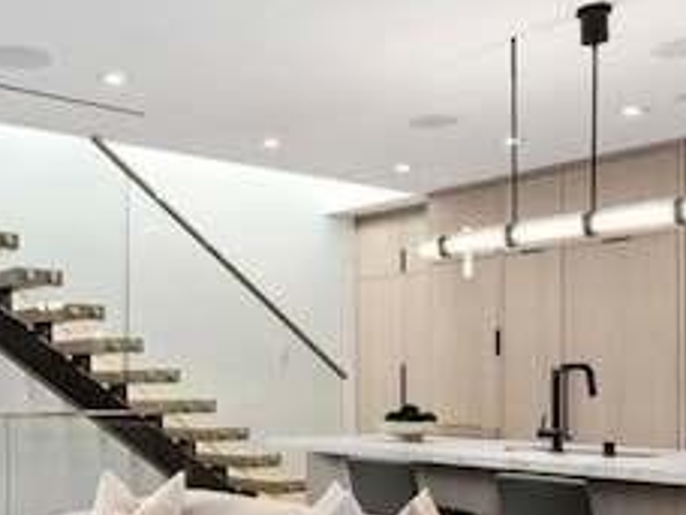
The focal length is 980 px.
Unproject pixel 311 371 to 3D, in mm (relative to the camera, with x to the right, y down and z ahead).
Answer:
(-255, 885, 7573)

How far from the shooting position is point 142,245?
21.2 feet

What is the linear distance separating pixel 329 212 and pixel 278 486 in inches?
106

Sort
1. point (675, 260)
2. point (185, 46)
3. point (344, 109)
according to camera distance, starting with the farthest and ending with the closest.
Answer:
point (675, 260) > point (344, 109) > point (185, 46)

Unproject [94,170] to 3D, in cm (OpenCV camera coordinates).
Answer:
(-160, -56, 627)

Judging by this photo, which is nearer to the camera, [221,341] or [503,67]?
[503,67]

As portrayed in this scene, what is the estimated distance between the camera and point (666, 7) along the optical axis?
4.21m

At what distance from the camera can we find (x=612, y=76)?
5.12 m

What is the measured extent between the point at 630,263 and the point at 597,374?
0.74 metres

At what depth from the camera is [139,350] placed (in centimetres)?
622

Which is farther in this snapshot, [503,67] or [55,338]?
[55,338]

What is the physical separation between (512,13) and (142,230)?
3.13 metres

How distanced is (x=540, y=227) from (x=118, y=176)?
9.92ft

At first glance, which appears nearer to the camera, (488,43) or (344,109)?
(488,43)

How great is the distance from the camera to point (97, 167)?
6298 mm

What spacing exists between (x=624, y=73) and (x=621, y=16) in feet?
2.78

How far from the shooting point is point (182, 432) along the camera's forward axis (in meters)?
6.30

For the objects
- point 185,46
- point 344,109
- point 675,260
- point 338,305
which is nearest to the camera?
point 185,46

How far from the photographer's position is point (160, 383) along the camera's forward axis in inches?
251

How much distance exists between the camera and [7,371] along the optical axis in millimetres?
6115

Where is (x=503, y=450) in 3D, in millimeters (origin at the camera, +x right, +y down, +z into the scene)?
(708, 877, 4533)

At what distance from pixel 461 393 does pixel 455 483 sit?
9.73 feet

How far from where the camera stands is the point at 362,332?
8.42m
